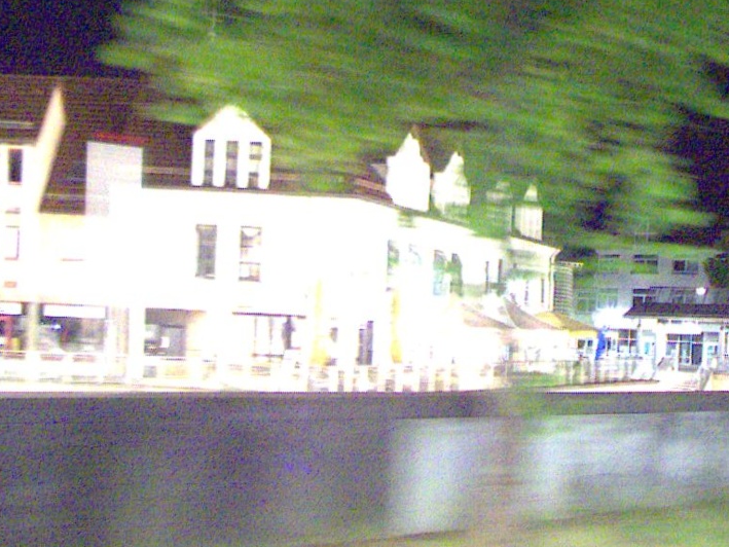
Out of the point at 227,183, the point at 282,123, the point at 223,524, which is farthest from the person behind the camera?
the point at 227,183

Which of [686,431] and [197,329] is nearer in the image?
[686,431]

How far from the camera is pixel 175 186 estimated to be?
127ft

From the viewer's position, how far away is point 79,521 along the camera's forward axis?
5.98 meters

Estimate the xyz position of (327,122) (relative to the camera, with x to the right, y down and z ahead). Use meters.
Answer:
(-0.25, -0.96, 6.83)

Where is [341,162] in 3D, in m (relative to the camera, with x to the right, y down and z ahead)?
(-0.20, -0.91, 8.88)

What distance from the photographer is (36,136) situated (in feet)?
130

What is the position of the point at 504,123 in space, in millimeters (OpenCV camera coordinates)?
(857, -879, 6341)

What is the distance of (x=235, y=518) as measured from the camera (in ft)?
21.6

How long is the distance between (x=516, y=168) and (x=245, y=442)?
2.44 meters

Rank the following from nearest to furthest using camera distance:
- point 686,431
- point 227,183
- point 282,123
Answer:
1. point 282,123
2. point 686,431
3. point 227,183

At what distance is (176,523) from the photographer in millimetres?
6329

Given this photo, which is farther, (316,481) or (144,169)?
(144,169)

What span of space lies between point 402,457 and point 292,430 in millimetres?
1050

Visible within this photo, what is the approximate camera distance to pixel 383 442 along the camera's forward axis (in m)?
7.22

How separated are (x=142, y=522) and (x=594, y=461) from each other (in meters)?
4.05

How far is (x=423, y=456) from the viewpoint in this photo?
7580 millimetres

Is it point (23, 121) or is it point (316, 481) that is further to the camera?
point (23, 121)

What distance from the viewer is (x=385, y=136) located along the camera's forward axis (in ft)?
23.2

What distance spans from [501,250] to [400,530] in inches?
93.0

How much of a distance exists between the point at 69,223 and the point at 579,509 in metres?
34.2

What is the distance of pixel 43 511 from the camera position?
5952 millimetres

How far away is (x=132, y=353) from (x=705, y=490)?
31667 mm
